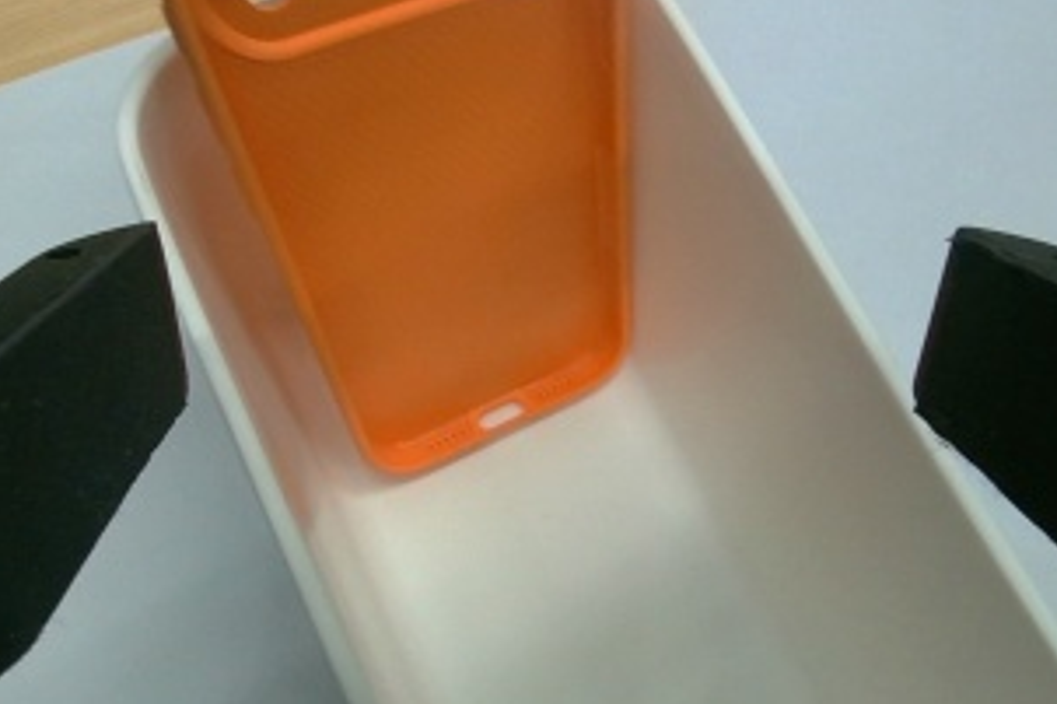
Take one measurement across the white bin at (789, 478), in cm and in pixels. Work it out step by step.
True size ≈ 9.6 cm
Edges: (281, 549), (847, 305)
Apparent size = √((847 − 281)² + (549 − 305)²) = 616 px
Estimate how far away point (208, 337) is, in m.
0.089
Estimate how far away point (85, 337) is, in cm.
7.4
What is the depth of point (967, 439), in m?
0.086
